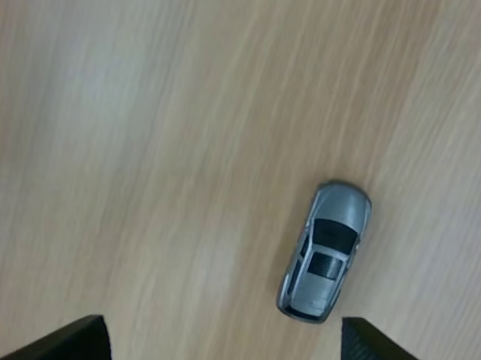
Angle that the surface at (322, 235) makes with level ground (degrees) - 23 degrees
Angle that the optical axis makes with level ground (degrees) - 81 degrees
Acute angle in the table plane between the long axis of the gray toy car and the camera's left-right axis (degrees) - 71 degrees
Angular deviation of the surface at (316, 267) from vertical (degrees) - 89 degrees
